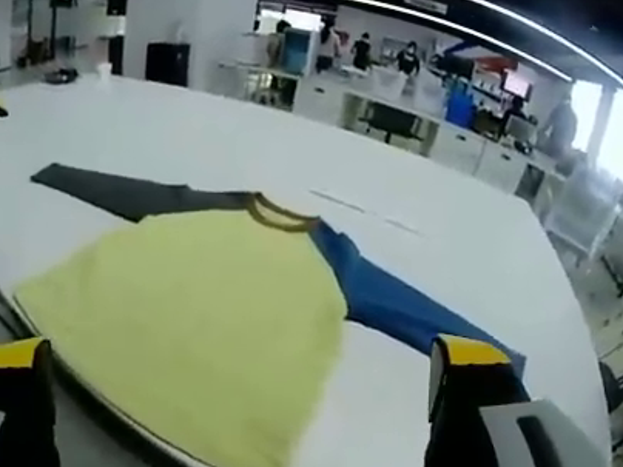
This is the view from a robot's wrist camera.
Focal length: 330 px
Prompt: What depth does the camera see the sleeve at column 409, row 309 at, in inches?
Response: 18.3 inches.

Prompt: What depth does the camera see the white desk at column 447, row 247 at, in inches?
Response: 25.9 inches.

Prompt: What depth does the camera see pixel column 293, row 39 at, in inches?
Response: 91.1 inches.

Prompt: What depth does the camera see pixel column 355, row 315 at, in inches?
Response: 17.1 inches.

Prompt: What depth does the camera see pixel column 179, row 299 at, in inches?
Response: 14.7 inches.

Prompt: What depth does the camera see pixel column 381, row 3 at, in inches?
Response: 211.9 inches.

